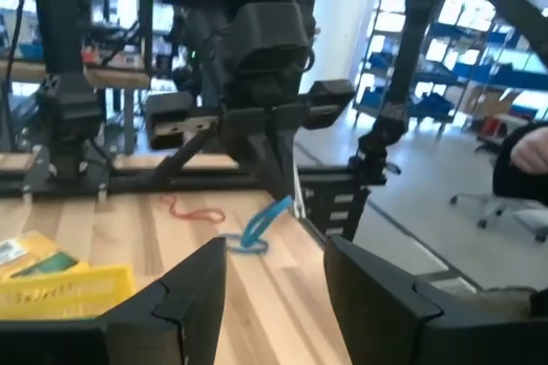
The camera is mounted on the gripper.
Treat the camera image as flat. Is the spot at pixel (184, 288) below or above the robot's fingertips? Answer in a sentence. In the camera image, the spot at pixel (184, 288) is below the robot's fingertips.
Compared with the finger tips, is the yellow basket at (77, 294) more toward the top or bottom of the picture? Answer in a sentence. The yellow basket at (77, 294) is nearer the bottom of the picture than the finger tips.
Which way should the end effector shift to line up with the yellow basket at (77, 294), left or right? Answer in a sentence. Measured against the claw, the yellow basket at (77, 294) lies left.
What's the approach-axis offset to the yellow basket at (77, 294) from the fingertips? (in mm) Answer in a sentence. Looking down the gripper's axis, the fingertips are behind the yellow basket at (77, 294) by 172 mm.
